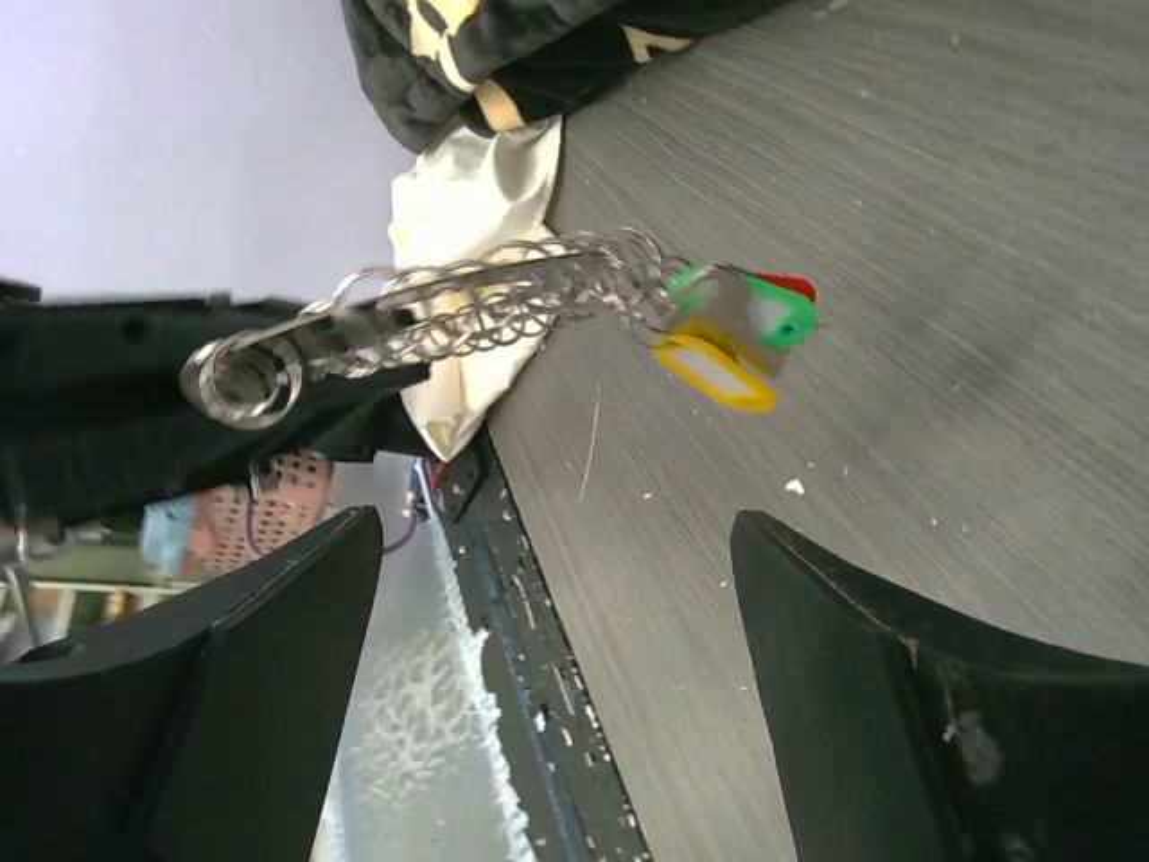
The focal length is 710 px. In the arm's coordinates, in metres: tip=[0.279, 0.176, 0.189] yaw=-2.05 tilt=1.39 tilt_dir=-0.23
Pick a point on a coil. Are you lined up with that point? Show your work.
Coil: at (508, 295)
Where the gripper would land if lowered straight down: (971, 603)
Offset right in the picture: about -0.018 m
Offset up in the picture: about 0.066 m
Picture right, in the arm's axes = (cos(yaw), sin(yaw)) = (cos(-2.05), sin(-2.05)) = (-0.461, -0.887)
Picture up, in the arm's axes = (-sin(yaw), cos(yaw)) = (0.887, -0.461)
Move = offset right * picture right + offset up * picture up = -0.018 * (-0.461, -0.887) + 0.066 * (0.887, -0.461) = (0.067, -0.014) m
Target = tip + move = (0.279, 0.176) + (0.067, -0.014) = (0.346, 0.162) m
Distance to move = sqrt(0.067^2 + (-0.014)^2) = 0.068 m
Lined up (within 0.02 m)? 0.068 >= 0.02, so no
